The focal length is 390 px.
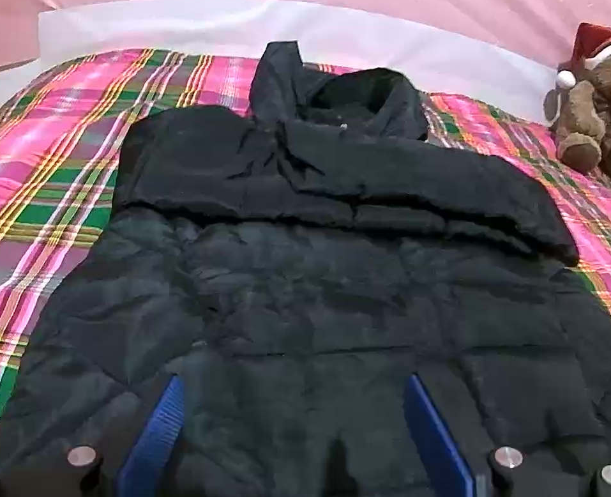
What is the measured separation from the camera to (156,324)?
205mm

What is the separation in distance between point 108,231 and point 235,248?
0.10m

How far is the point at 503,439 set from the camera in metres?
0.18

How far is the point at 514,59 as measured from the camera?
86.4cm

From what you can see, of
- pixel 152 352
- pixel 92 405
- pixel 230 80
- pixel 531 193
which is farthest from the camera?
pixel 230 80

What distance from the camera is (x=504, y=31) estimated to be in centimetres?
81.8

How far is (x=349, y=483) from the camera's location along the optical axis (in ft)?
0.52

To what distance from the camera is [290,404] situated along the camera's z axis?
18.5 centimetres

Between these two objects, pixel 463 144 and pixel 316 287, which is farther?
pixel 463 144

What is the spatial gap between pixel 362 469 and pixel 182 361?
0.347 feet

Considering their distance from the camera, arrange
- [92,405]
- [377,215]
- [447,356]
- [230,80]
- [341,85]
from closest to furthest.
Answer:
[92,405] → [447,356] → [377,215] → [341,85] → [230,80]

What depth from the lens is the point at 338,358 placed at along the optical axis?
8.33 inches

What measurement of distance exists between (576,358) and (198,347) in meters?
0.29

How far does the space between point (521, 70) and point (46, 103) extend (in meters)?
1.11

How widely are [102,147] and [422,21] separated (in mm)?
781

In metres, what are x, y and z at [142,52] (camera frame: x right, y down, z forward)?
(-0.366, -0.455, 0.766)

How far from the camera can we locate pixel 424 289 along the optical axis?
0.924ft

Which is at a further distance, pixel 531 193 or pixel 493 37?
pixel 493 37

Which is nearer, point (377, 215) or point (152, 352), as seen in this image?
point (152, 352)

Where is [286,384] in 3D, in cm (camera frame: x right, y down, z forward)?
(-0.9, 7.0, 19.3)

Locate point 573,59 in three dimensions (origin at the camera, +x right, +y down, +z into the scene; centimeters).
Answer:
(74.5, -53.7, 81.5)

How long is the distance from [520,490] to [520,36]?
111.7cm

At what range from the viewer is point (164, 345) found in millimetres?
195
